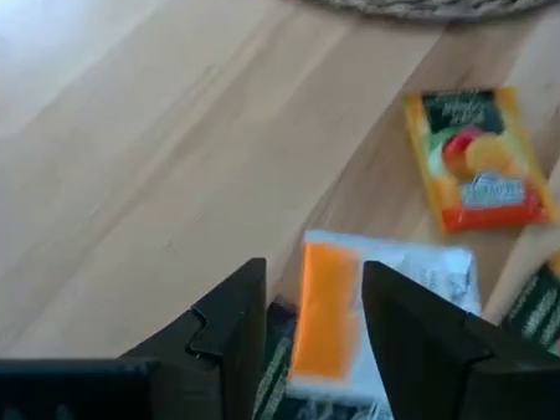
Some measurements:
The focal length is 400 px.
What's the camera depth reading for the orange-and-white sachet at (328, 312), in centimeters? About 16.7 cm
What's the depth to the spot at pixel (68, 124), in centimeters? About 19.2 cm
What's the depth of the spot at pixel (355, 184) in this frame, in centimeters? About 19.4 cm
